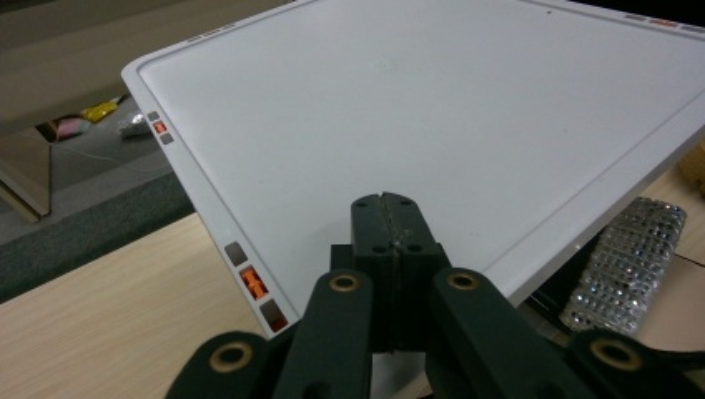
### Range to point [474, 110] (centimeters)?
From the viewpoint of this photo, point [474, 110] is 17.3 centimeters away.

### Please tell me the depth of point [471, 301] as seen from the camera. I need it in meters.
From where the picture was taken, point [471, 301] is about 0.063 meters away.

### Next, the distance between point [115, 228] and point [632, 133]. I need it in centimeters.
The 3D distance between point [115, 228] and point [632, 133] comes to 155.0 centimeters.

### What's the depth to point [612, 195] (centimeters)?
The camera sees point [612, 195] at a depth of 10.7 centimeters.

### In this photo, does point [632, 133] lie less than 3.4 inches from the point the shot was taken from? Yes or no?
No.

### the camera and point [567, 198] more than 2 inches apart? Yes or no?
Yes.

